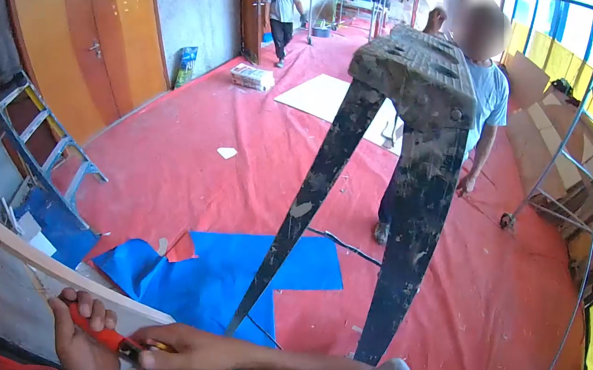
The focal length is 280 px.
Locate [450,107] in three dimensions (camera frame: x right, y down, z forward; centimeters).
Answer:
(16.0, -8.2, 25.2)

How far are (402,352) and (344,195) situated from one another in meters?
1.243

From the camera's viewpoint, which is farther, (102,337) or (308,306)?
(308,306)

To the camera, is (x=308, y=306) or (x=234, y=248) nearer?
(x=308, y=306)

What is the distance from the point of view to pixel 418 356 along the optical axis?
132.7cm

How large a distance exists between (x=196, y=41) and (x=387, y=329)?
3.863 metres

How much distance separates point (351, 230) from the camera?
6.448 feet

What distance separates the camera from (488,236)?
2050 mm

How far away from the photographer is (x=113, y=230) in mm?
1734

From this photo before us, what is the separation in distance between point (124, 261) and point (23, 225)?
3.045ft

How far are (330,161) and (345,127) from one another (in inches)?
2.17

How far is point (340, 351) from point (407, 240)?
1.241m

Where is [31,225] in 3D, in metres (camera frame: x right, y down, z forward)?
(-1.960, 0.262, 1.380)

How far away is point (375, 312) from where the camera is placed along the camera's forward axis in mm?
521

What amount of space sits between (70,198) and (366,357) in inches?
81.16

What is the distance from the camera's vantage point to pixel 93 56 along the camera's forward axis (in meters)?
2.084

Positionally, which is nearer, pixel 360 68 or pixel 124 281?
pixel 360 68

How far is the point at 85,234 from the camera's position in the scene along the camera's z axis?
5.459 feet

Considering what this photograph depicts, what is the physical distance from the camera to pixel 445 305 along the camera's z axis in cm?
156.0

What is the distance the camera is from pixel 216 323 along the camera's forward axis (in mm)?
1324

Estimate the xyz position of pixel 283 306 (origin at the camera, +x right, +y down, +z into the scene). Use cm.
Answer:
(-6.1, 69.4, 150.1)
